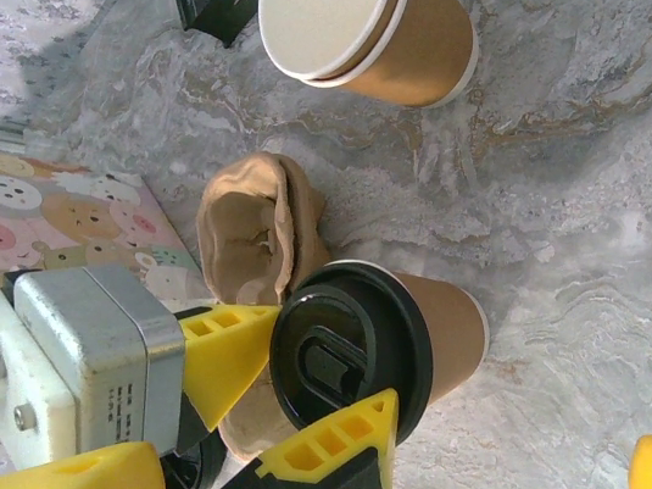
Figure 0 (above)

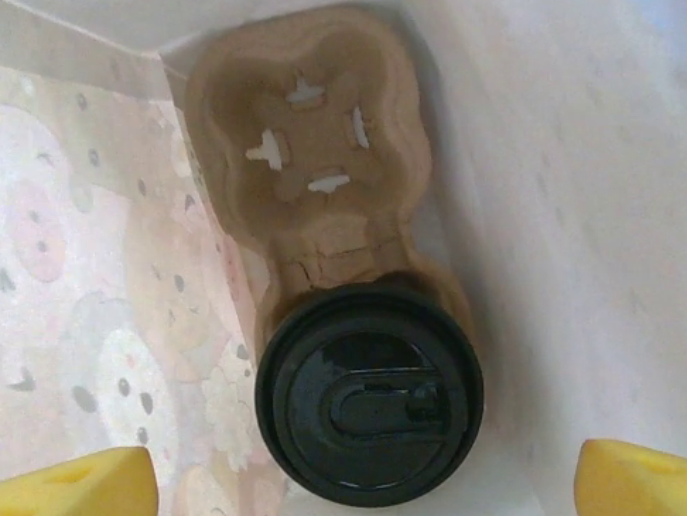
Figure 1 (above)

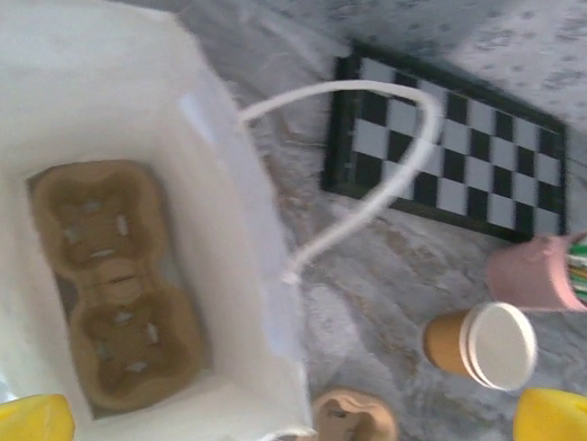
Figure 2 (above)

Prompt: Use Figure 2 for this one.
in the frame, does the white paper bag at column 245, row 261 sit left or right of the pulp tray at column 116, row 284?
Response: right

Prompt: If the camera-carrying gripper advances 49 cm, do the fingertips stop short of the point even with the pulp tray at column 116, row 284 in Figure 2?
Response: no

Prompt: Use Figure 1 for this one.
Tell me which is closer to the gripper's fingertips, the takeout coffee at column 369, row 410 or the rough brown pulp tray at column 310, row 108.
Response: takeout coffee

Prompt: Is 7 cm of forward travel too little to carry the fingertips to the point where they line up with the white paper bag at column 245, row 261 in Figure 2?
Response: yes

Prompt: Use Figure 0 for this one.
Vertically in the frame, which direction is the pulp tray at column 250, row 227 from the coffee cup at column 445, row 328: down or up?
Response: up

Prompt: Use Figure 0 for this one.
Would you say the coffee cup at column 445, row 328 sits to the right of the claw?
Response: yes

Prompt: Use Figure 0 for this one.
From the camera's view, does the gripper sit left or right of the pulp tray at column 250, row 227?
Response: right

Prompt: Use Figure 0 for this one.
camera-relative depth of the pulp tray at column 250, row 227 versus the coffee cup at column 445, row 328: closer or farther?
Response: farther

